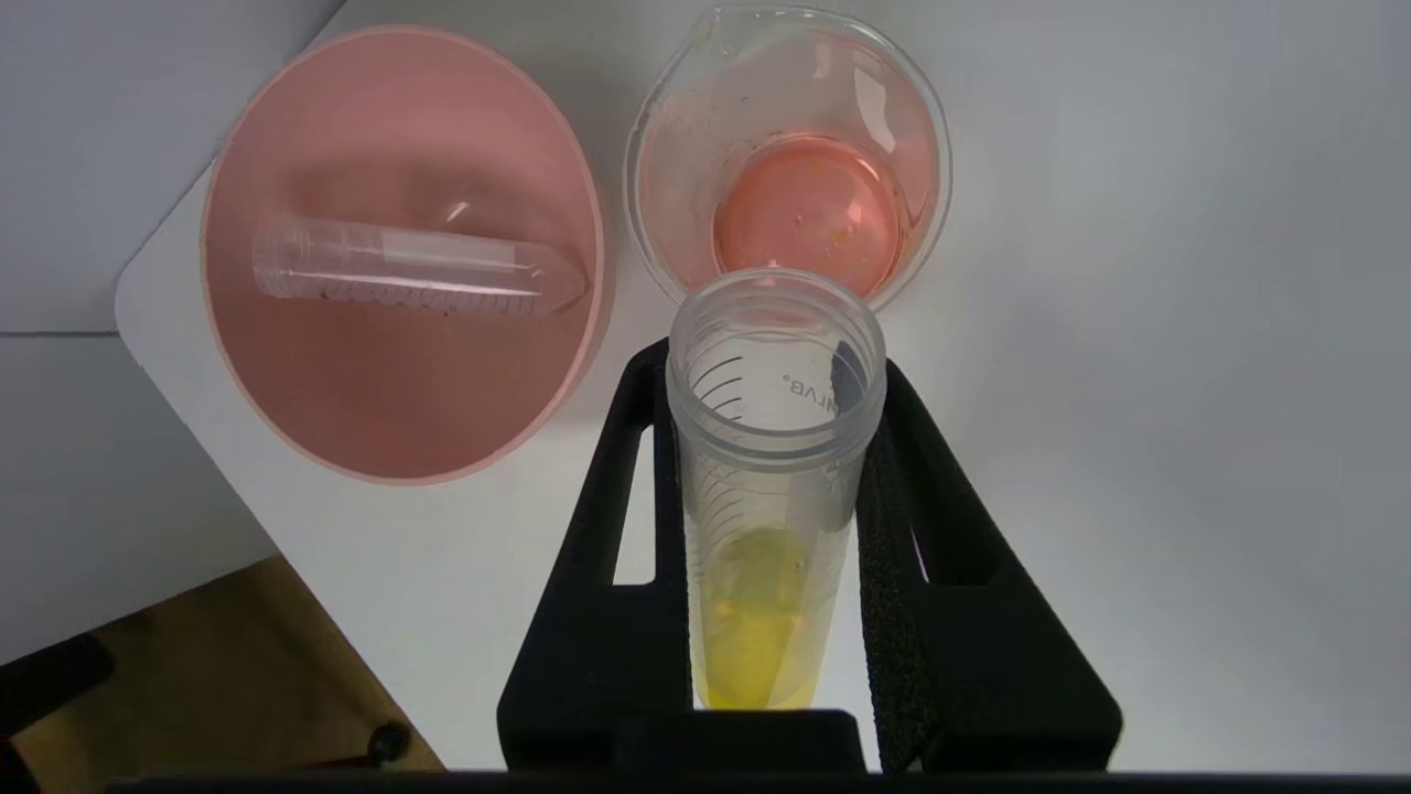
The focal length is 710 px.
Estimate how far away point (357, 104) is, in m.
0.257
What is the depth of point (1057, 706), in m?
0.065
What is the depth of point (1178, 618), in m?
0.263
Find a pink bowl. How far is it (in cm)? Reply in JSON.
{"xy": [399, 133], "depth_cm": 27.3}
